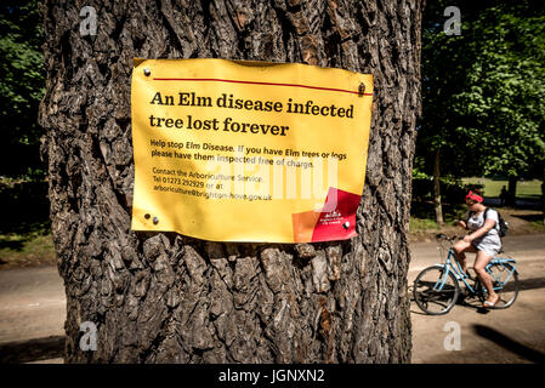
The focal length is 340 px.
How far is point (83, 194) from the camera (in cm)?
185.7
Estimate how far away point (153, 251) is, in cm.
184.6
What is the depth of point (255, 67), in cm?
176.1
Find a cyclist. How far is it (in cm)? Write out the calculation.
Location: (480, 241)
Edge pixels: (475, 193), (486, 307)
Size in the image = sqrt((486 - 475)^2 + (307 - 193)^2) = 115 px
Real size: about 160.9 cm
Distance = focal length * real size / size in the image = 340 * 160.9 / 115 = 475.7 cm
